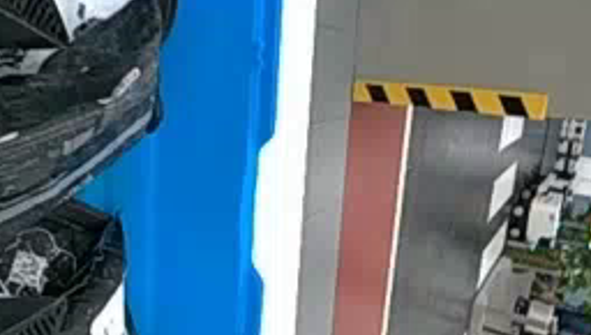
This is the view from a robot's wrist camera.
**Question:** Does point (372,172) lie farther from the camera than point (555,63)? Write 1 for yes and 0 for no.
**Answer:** 1

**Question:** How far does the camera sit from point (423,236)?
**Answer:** 13.2 ft

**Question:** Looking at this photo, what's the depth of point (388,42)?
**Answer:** 7.4 ft

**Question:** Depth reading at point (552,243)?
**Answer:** 28.0 ft

